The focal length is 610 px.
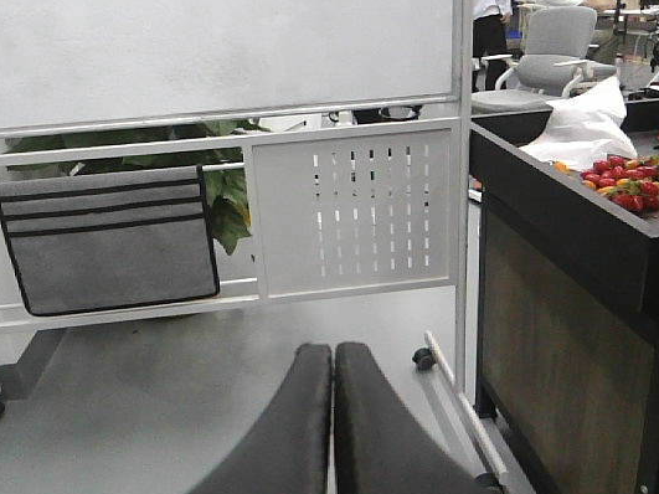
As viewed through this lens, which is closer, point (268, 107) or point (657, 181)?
point (657, 181)

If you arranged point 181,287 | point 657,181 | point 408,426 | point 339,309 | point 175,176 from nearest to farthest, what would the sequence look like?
point 408,426
point 657,181
point 175,176
point 181,287
point 339,309

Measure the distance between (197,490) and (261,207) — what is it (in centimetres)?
122.8

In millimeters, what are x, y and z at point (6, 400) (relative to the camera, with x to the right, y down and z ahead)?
(-925, 440, 1783)

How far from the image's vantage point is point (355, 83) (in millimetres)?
1214

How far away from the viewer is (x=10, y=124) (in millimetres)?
1167

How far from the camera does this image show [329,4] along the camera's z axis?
1.152 m

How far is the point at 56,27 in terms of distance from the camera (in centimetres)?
111.3

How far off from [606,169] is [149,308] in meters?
0.957

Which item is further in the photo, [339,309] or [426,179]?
[339,309]

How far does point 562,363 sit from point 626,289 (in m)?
0.331

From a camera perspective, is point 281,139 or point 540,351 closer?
point 540,351

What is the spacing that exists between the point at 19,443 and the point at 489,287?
124.6 cm

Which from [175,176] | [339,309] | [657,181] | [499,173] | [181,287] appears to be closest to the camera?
[657,181]

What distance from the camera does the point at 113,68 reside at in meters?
1.151

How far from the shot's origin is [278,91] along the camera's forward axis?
1202 mm

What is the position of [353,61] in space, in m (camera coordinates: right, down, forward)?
(0.045, -0.363, 1.197)

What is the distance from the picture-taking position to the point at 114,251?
1270 millimetres

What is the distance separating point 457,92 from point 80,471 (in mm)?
1229

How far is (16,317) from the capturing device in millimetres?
1750

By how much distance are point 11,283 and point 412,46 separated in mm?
1284

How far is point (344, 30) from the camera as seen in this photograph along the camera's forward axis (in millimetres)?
1174

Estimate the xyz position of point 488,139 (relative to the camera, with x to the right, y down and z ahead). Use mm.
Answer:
(305, -207, 1183)
